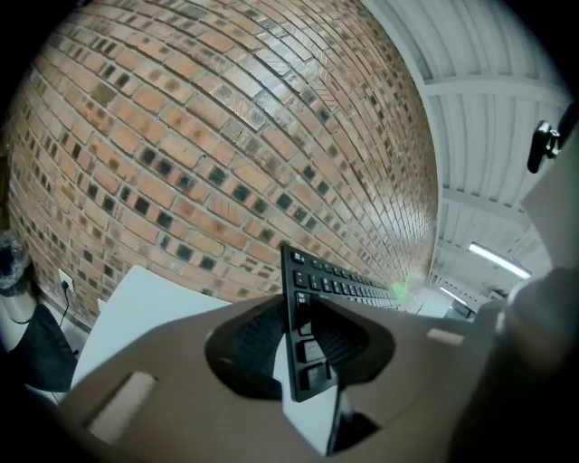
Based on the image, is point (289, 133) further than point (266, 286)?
No

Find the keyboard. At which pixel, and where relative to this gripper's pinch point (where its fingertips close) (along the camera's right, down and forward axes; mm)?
(308, 325), offset (5, 26, -12)

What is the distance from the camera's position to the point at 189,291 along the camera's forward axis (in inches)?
14.47

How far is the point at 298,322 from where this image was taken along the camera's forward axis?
0.097 m

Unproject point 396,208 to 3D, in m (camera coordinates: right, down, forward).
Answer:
(0.654, -0.135, 0.730)

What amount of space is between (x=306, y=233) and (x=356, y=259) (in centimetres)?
40.0

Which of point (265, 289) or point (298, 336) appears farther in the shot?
point (265, 289)

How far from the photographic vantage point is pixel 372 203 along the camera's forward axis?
60.0 centimetres

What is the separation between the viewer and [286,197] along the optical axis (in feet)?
1.363

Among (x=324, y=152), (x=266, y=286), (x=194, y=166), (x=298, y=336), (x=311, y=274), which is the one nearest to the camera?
(x=298, y=336)

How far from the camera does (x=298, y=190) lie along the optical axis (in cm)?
42.4

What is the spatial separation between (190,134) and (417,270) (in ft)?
9.827

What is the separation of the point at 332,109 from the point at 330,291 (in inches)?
21.07

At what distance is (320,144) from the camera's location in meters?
0.396

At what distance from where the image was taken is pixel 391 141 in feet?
1.723

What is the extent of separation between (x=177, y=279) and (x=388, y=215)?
1.037m

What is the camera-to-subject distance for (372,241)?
719 mm

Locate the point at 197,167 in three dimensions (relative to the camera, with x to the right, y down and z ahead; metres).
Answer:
(-0.238, -0.157, 0.286)
